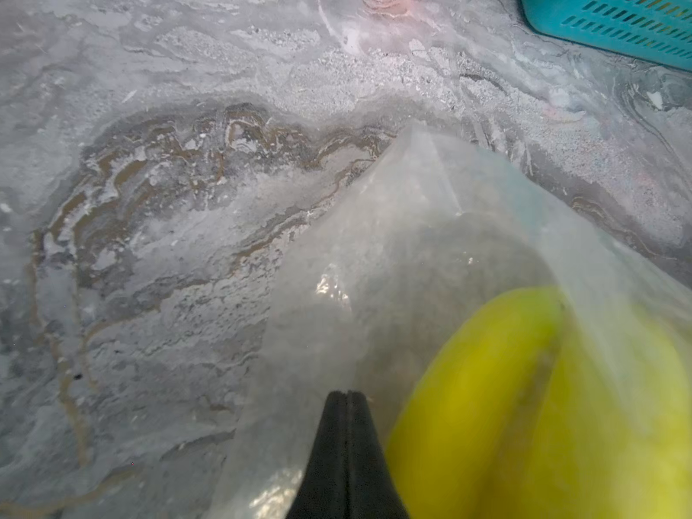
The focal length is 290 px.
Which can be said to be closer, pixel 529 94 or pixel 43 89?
pixel 43 89

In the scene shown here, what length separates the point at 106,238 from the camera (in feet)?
0.375

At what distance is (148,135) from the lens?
12.4cm

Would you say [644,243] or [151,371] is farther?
[644,243]

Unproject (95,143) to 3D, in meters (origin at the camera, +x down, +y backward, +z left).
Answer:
(-0.045, -0.118, 0.102)

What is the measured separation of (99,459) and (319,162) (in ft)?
0.455

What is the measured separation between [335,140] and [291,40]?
2.26 inches

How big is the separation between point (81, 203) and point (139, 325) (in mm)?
50

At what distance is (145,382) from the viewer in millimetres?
111

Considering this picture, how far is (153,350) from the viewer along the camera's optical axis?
0.114m

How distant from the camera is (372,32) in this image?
0.170 meters

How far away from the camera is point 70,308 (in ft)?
0.354

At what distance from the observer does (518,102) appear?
0.652 feet

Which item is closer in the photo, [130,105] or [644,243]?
[130,105]

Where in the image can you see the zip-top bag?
(411, 233)

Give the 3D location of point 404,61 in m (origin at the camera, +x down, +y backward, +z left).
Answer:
(-0.115, -0.174, -0.036)

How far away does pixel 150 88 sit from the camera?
0.127 meters

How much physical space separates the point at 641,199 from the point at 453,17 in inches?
7.71
